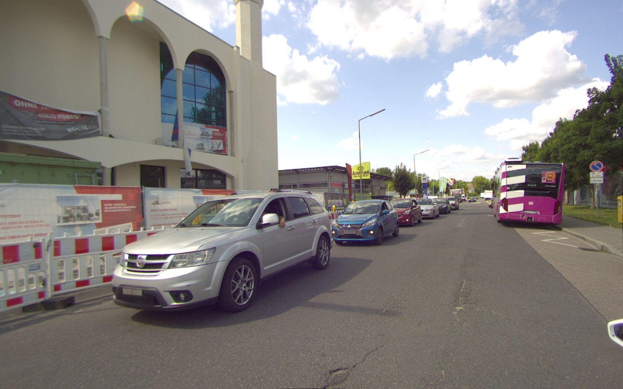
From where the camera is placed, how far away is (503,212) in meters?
15.9

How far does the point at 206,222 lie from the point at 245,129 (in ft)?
65.4

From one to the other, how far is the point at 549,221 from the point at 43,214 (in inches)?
736

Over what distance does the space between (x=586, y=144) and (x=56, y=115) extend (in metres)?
32.8

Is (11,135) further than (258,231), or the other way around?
(11,135)

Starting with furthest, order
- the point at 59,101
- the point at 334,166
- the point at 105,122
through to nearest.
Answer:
the point at 334,166 → the point at 105,122 → the point at 59,101

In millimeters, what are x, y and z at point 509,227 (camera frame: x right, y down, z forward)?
(8860, 1324, 14493)

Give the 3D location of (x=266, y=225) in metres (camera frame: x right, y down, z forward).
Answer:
(-0.77, 0.45, 5.19)

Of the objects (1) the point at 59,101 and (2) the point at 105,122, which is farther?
(2) the point at 105,122

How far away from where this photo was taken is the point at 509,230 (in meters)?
13.3

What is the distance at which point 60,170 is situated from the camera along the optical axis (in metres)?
8.24

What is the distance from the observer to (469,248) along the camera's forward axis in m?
8.85

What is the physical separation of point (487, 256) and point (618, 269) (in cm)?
234

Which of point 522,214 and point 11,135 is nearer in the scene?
point 11,135

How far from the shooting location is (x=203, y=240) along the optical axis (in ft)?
13.2

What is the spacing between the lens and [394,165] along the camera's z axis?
5084 centimetres

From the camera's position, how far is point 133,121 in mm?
17315

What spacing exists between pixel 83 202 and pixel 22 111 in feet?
27.2

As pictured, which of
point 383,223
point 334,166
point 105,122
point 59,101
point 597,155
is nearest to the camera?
point 383,223

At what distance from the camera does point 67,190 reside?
6717mm

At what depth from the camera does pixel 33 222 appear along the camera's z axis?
611cm

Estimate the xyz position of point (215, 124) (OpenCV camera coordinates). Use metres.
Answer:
(-6.63, -4.74, 21.66)

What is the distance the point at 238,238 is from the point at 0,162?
6.65 m
